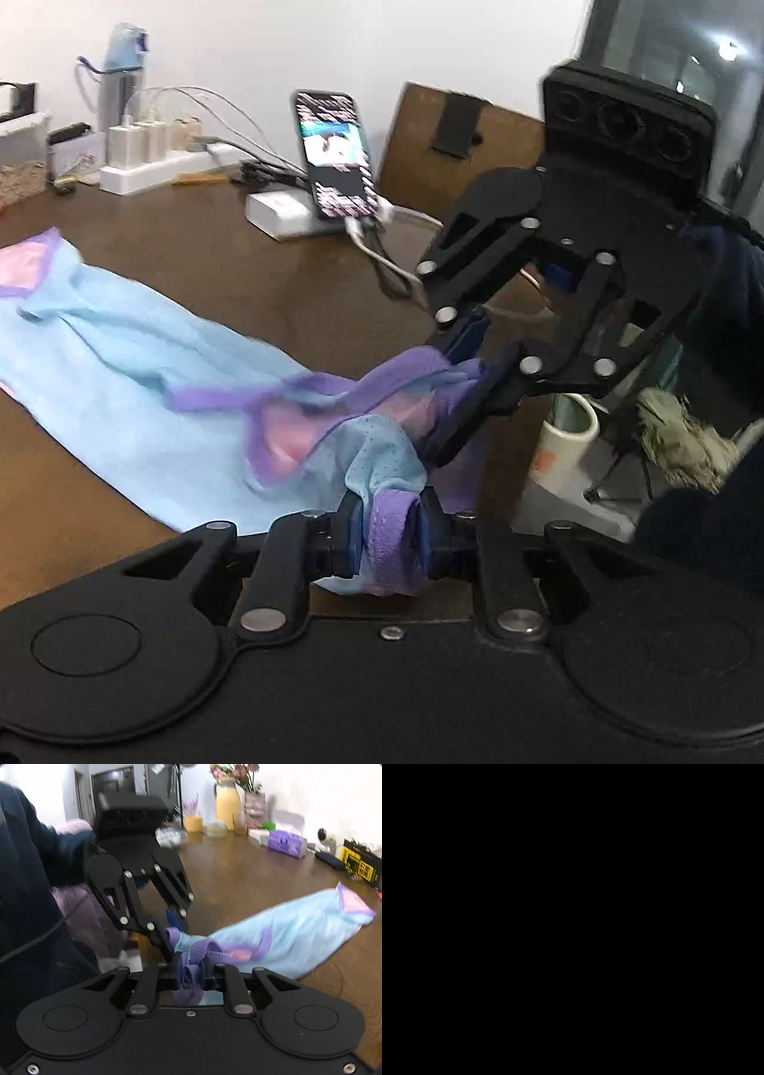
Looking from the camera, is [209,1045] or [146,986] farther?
[146,986]

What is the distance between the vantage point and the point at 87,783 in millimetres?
2673

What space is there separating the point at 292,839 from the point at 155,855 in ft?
1.706

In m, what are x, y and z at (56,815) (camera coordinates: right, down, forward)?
(-2.059, -1.501, 1.847)

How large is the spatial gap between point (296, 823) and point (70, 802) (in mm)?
3236

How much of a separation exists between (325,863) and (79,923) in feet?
2.847

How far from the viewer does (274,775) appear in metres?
0.700

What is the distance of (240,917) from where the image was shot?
28.0 centimetres

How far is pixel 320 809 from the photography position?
0.535 meters

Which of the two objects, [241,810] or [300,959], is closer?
[300,959]

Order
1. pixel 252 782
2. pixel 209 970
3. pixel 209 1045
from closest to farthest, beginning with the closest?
pixel 209 1045 < pixel 209 970 < pixel 252 782

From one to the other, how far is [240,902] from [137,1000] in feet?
0.915

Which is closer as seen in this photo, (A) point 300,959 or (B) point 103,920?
(A) point 300,959

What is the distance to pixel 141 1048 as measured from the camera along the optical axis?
37 mm

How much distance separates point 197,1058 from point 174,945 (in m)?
0.137

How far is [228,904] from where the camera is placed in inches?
12.26

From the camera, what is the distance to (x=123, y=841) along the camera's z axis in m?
0.183

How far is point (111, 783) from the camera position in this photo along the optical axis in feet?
10.808

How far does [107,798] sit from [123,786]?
4.798 m

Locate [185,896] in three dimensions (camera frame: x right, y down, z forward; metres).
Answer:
(-0.006, -0.021, 0.203)

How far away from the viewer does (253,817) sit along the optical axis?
2.782 ft

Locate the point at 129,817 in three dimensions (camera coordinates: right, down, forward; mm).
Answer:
(-62, -98, 155)

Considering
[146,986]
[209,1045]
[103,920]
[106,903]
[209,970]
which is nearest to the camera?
[209,1045]
